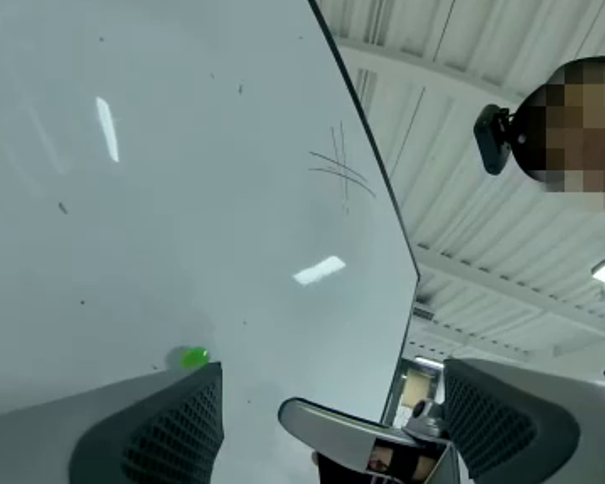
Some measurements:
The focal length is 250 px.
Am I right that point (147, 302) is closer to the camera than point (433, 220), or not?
yes
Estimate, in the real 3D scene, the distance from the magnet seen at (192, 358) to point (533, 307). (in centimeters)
295.8 centimetres
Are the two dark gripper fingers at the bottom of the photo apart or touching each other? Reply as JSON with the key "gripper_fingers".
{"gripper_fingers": "apart"}
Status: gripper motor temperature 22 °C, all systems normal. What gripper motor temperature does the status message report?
22 °C
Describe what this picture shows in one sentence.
A gripper's two dark, textured fingers are in front of a glossy whiteboard with a hash-shaped drawing and a small green object on it, with a white ceiling and a person with a pixelated face to the right.
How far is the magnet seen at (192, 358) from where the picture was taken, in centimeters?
22.4 centimetres
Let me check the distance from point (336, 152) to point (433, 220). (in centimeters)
183.5 centimetres
